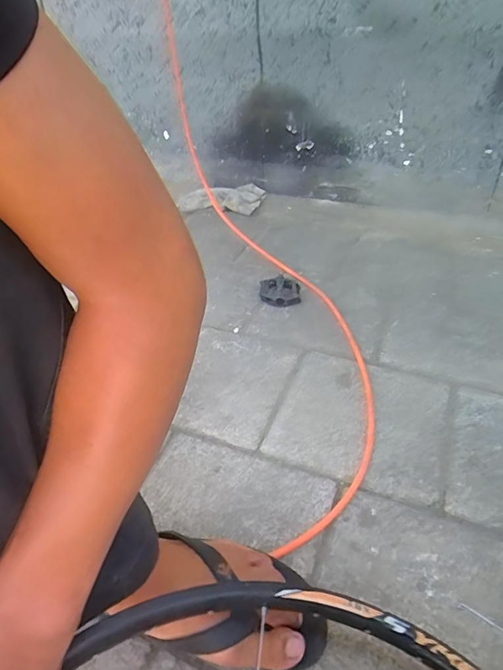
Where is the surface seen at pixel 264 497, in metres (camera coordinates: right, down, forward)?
(0.017, 0.201, 0.555)

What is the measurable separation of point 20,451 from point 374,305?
71.4cm

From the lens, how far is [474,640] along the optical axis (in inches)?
17.37

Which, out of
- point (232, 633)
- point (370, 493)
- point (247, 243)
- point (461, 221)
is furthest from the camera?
point (461, 221)

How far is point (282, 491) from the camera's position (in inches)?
22.10

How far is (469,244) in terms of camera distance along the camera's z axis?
1.094m

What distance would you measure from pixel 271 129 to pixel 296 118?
9.4cm

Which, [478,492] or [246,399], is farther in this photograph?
[246,399]

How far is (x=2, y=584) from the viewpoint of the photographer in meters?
0.270

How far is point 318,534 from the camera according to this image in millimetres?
519

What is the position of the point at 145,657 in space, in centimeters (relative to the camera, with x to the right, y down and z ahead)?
(-10.1, 30.6, 42.5)

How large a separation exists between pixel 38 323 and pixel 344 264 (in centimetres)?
82.5

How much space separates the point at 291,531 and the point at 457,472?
0.802 ft

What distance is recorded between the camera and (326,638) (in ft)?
1.426

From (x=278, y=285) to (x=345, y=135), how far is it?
1.287 feet

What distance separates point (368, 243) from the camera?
1.040 m

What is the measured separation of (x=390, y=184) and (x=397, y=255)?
0.297m

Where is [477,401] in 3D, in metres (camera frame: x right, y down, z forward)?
(0.346, 0.102, 0.688)

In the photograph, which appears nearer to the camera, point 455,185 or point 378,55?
point 378,55

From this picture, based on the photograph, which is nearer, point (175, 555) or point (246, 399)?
point (175, 555)

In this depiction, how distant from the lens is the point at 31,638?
0.266m

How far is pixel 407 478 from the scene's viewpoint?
581 millimetres

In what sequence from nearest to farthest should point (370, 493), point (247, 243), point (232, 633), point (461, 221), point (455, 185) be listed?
point (232, 633)
point (370, 493)
point (247, 243)
point (455, 185)
point (461, 221)
